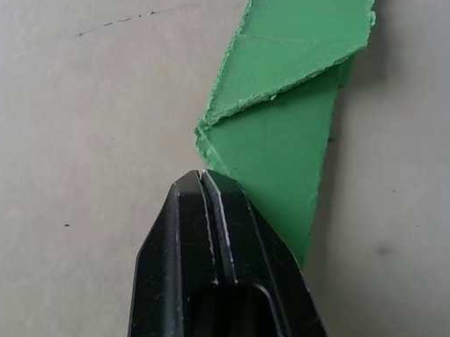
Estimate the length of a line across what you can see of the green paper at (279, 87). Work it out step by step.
Physical size ≈ 3.5 cm
Opposite edges: (219, 70), (333, 103)
Size in pixels = √((333 − 219)² + (103 − 70)²) = 119 px
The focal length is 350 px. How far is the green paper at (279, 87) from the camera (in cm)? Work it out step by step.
Distance from the camera = focal length × physical size ÷ size in pixels = 350 × 3.5 ÷ 119 = 10.3 cm
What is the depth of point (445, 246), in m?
0.091
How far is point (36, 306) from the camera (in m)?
0.096
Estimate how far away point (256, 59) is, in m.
0.108
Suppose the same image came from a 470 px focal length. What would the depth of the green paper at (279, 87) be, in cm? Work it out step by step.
Distance from the camera = focal length × physical size ÷ size in pixels = 470 × 3.5 ÷ 119 = 13.8 cm
